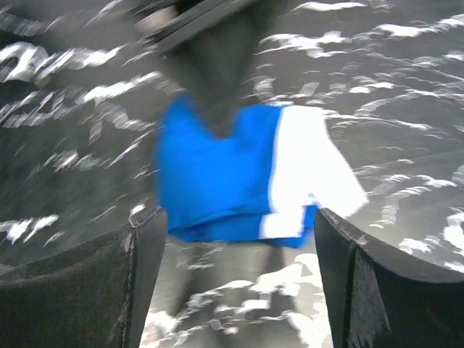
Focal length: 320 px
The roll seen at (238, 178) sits 50 millimeters from the gripper's fingertips.
